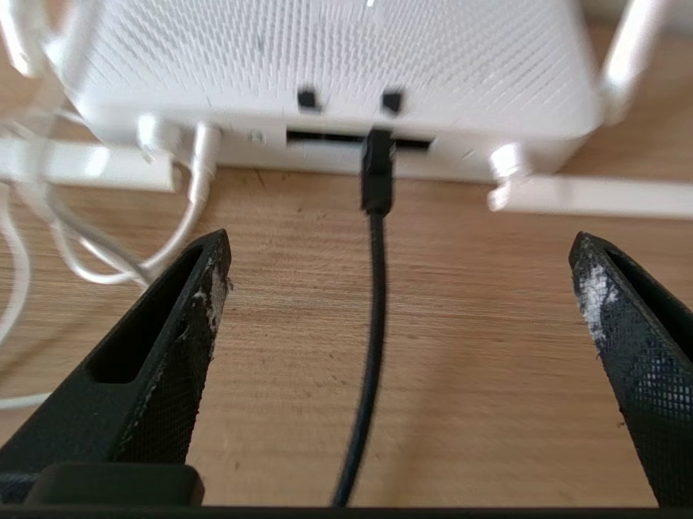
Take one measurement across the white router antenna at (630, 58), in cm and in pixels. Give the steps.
Actual span ~ 1.6 cm
Edges: (609, 51), (647, 65)
Apparent span = sqrt((647 - 609)**2 + (65 - 51)**2) = 40 px
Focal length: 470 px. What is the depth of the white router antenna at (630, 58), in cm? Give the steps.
Distance = focal length * actual span / apparent span = 470 * 1.6 / 40 = 18.8 cm
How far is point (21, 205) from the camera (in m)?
0.184
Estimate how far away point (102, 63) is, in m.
0.169
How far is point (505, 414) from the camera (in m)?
0.174
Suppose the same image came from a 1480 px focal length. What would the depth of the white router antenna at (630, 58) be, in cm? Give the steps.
Distance = focal length * actual span / apparent span = 1480 * 1.6 / 40 = 59.2 cm
